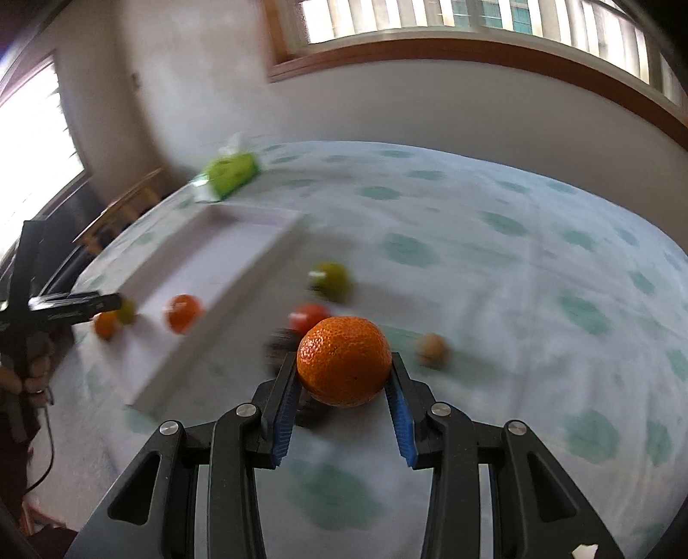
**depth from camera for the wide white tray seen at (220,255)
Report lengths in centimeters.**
~32.7 centimeters

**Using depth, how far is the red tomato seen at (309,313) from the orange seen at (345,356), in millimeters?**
~109 millimeters

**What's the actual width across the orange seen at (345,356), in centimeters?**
~3.8 centimeters

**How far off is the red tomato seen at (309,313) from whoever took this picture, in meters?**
~0.203 meters

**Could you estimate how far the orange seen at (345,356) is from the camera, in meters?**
~0.098 meters

